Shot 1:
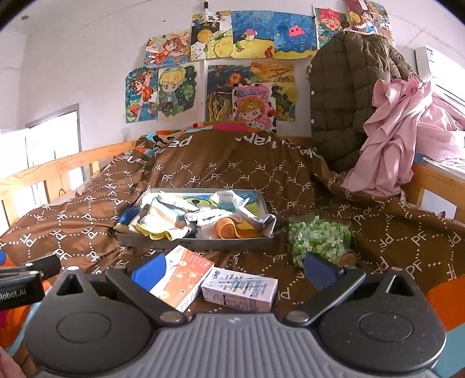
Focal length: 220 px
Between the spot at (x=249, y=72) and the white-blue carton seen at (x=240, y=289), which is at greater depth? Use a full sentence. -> Of the spot at (x=249, y=72) and the white-blue carton seen at (x=240, y=289), the one sitting further away is the spot at (x=249, y=72).
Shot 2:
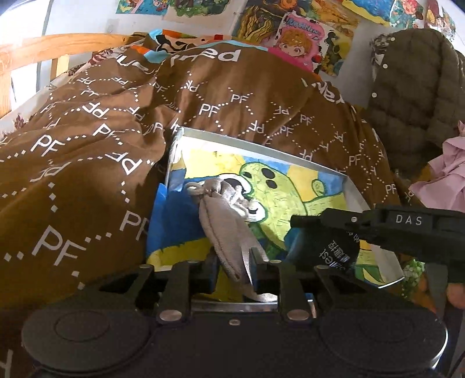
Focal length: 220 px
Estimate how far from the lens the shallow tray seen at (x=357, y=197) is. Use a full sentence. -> The distance from the camera to the shallow tray seen at (x=357, y=197) is 15.5 inches.
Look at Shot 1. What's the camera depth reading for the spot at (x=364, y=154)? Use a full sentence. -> The estimated depth of the spot at (x=364, y=154) from the camera is 21.0 inches.
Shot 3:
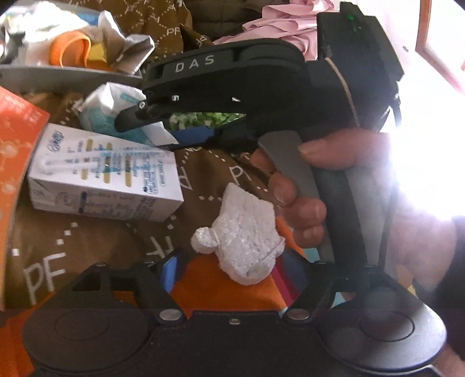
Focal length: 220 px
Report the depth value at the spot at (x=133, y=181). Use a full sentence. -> The distance from the camera to the spot at (x=133, y=181) is 5.4 inches.
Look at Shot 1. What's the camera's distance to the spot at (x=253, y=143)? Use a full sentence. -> The spot at (x=253, y=143) lies at roughly 32.5 inches from the camera.
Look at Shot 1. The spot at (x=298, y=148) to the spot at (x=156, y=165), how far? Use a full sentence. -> The distance of the spot at (x=298, y=148) from the spot at (x=156, y=165) is about 21.4 inches.
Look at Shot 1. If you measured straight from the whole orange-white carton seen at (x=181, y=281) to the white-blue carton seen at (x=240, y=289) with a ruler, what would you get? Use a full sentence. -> Going straight from the whole orange-white carton seen at (x=181, y=281) to the white-blue carton seen at (x=240, y=289) covers 3.6 inches.
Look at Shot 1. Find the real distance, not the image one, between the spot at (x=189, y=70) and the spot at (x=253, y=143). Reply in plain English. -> Straight-line distance, the spot at (x=189, y=70) to the spot at (x=253, y=143): 29.0 inches.
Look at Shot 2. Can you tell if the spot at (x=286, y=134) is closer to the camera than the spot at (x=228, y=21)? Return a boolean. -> True
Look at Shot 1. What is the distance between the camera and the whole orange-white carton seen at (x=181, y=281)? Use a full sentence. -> The camera's distance to the whole orange-white carton seen at (x=181, y=281) comes out to 12.3 inches.
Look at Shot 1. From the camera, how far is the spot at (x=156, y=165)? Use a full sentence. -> The depth of the spot at (x=156, y=165) is 29.1 inches.
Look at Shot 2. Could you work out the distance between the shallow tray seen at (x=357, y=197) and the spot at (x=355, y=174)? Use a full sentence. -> The 3D distance between the shallow tray seen at (x=357, y=197) and the spot at (x=355, y=174) comes to 3.4 inches.
